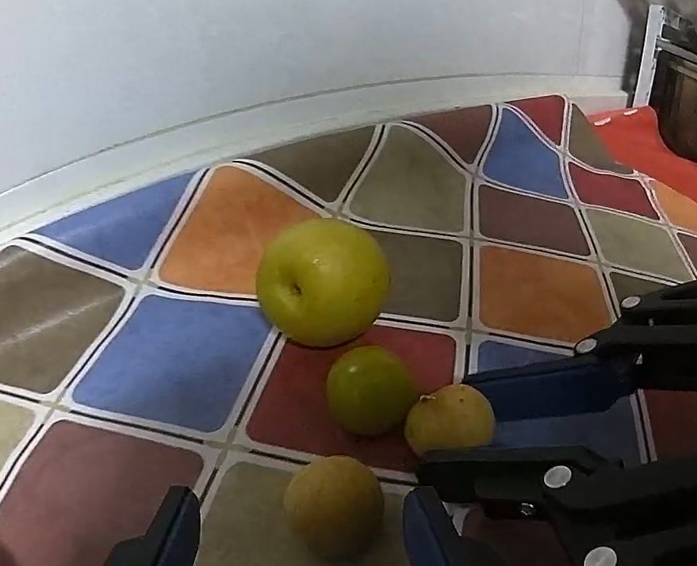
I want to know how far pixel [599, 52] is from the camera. Around 44.2 cm.
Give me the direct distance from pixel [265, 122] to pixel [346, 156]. Just about 5.0 cm.
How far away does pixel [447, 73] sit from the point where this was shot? I'd say 33.4 cm.
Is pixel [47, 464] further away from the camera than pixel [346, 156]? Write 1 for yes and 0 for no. 0
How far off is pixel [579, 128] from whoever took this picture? 38.2 cm or so.
